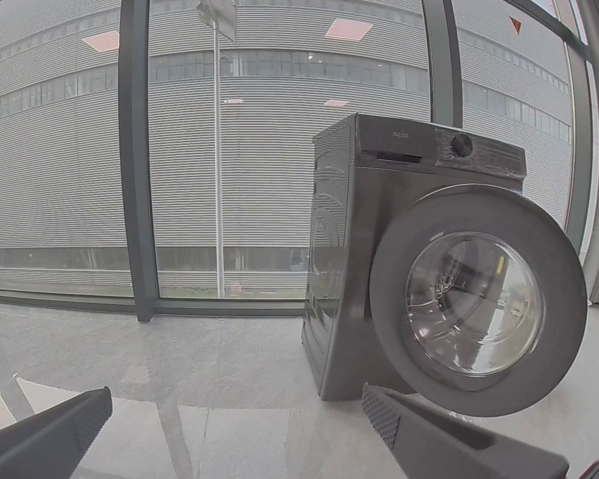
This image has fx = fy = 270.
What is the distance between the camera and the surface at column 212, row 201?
1195 millimeters
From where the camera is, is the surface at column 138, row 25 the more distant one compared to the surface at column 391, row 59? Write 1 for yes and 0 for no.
0
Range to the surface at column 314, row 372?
886 millimeters
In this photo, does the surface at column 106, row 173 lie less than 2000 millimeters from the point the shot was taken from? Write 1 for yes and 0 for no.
1
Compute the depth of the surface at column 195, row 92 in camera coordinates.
1062 millimeters
